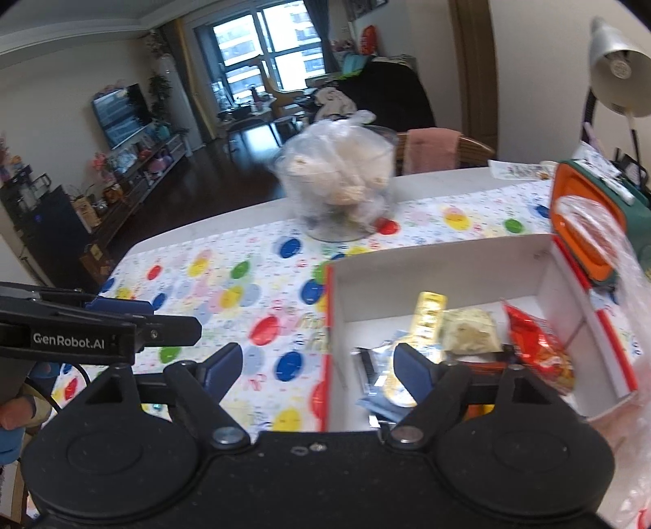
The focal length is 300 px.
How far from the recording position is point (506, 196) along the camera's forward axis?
0.522 meters

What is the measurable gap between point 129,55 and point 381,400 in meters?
5.032

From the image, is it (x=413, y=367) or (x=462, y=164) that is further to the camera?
(x=462, y=164)

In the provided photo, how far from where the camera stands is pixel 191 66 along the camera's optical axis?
357.8cm

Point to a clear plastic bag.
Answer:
(610, 243)

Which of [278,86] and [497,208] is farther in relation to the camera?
[278,86]

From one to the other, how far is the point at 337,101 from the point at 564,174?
1698 mm

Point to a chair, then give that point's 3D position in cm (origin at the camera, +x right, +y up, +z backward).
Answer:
[477,152], at (42.9, 34.2, -70.0)

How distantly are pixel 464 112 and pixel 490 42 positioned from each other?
62.3 cm

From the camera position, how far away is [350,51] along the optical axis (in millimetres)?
3511

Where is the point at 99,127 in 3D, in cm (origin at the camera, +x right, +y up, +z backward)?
(-256.9, 175.0, -250.7)

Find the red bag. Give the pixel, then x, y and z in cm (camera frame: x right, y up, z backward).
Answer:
[533, 342], at (21.8, -6.6, -24.9)

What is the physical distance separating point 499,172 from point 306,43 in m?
4.558

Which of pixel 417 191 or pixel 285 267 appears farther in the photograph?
pixel 417 191

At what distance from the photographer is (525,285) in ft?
1.100

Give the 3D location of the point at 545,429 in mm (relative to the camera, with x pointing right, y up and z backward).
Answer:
(51, -34, -48)

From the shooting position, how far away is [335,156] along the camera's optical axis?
17.51 inches

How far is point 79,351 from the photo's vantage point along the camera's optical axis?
0.328 feet

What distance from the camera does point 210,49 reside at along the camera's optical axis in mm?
3581

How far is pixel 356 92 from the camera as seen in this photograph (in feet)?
5.549

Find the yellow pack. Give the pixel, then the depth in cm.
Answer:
[427,321], 29.0 cm

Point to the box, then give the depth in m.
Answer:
(447, 260), 0.322 m
